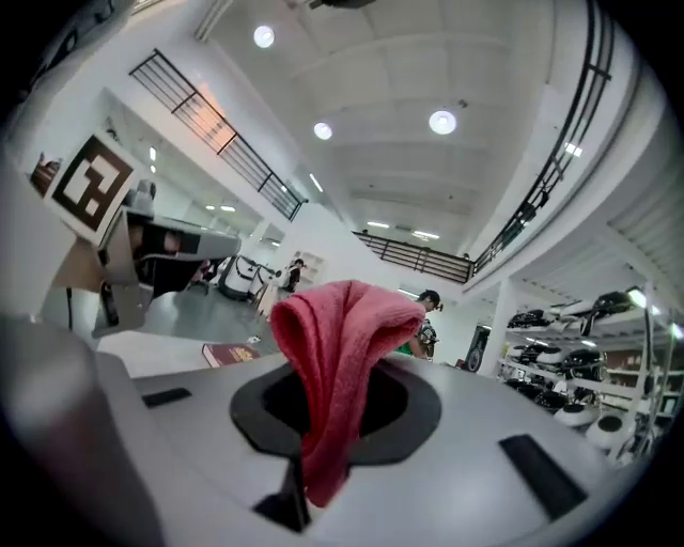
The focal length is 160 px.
1. What is the distance between the spot at (255,271) and the spot at (340,255), measured point to point (m)? Leave out the unit.
2.31
2. Less than 2.4 metres between the lens and the spot at (255,271)? (Y/N)
N
3. Please identify which of the spot at (332,361) and the spot at (236,327) is nearest the camera.
spot at (332,361)
4. Tell me how far into the scene the cloth at pixel (340,353) sits, measured from the camera. (in m) Leave out the unit.
0.07
5. Is the spot at (267,131) less than 6 metres away from where the picture was taken? (Y/N)
Y
6. Guess how far the spot at (437,187) is from the lens. (in m) Leave out the unit.
4.47
7. Estimate the distance between the camera and the spot at (340,255). (in m) Leave out the unit.
4.05
